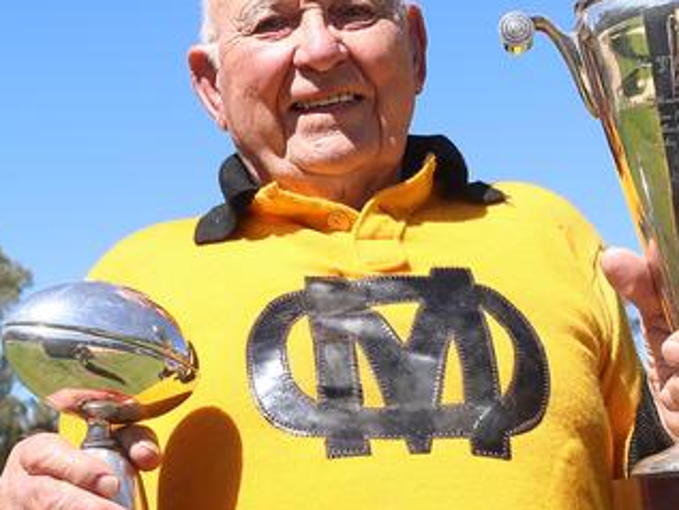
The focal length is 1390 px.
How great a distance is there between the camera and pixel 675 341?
66.0 inches

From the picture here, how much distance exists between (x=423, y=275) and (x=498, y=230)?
20 cm

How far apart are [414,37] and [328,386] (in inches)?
31.6

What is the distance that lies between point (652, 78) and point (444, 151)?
2.29 ft

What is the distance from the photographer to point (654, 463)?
171 cm

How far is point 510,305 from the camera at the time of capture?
2.09 meters

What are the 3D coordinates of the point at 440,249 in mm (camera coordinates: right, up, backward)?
(156, 8, -2167)

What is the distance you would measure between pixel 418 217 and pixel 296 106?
0.89ft

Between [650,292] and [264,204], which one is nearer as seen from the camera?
[650,292]

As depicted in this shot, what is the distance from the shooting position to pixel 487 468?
6.33ft

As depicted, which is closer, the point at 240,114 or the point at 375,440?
the point at 375,440

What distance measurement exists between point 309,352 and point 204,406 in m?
0.17

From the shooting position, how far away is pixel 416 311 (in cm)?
204

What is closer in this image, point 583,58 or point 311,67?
point 583,58

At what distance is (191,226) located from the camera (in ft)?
7.74

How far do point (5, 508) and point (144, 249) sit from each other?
1.90 ft

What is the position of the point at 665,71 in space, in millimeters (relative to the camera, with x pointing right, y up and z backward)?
(401, 226, -1735)

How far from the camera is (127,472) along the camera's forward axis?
1819 mm

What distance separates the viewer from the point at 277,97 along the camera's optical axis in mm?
2235

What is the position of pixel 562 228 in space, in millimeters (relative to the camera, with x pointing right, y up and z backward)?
(372, 45, -2345)

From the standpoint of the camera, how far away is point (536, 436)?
1.98 m
